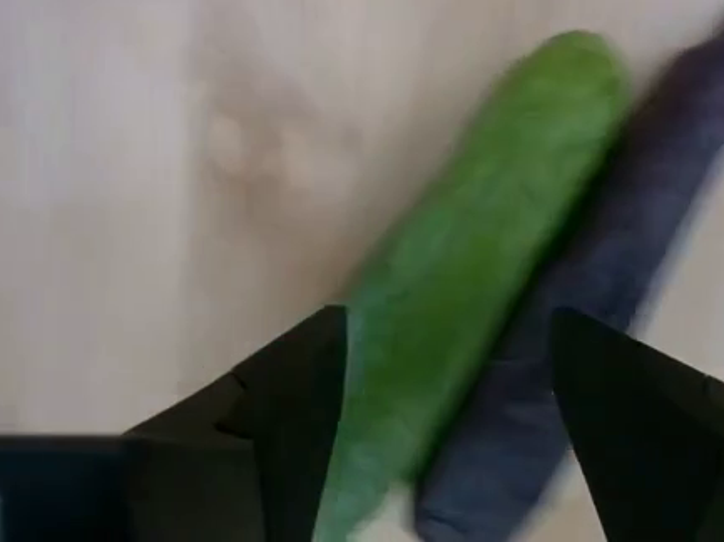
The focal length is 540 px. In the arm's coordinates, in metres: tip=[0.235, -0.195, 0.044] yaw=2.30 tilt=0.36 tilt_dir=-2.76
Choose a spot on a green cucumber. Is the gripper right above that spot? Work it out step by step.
Green cucumber: at (445, 273)
Going straight down, the gripper lands at: (424, 321)
Error right in the picture ~ 0.006 m
Error up in the picture ~ 0.012 m
Picture right, in the arm's axes = (cos(yaw), sin(yaw)) = (cos(2.30), sin(2.30)) = (-0.666, 0.746)
Picture up, in the arm's axes = (-sin(yaw), cos(yaw)) = (-0.746, -0.666)
Move = error right * picture right + error up * picture up = 0.006 * (-0.666, 0.746) + 0.012 * (-0.746, -0.666) = (-0.013, -0.004) m
Target = tip + move = (0.235, -0.195) + (-0.013, -0.004) = (0.222, -0.199) m
Distance to move = sqrt((-0.013)**2 + (-0.004)**2) = 0.014 m
Lined up (within 0.02 m)? 0.014 < 0.02, so yes
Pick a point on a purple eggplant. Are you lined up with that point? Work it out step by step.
Purple eggplant: at (500, 452)
Going straight down, the gripper lands at: (424, 321)
Error right in the picture ~ 0.022 m
Error up in the picture ~ -0.036 m
Picture right, in the arm's axes = (cos(yaw), sin(yaw)) = (cos(2.30), sin(2.30)) = (-0.666, 0.746)
Picture up, in the arm's axes = (-sin(yaw), cos(yaw)) = (-0.746, -0.666)
Move = error right * picture right + error up * picture up = 0.022 * (-0.666, 0.746) + (-0.036) * (-0.746, -0.666) = (0.012, 0.040) m
Target = tip + move = (0.235, -0.195) + (0.012, 0.040) = (0.247, -0.155) m
Distance to move = sqrt(0.012**2 + 0.040**2) = 0.042 m
Lined up (within 0.02 m)? 0.042 >= 0.02, so no
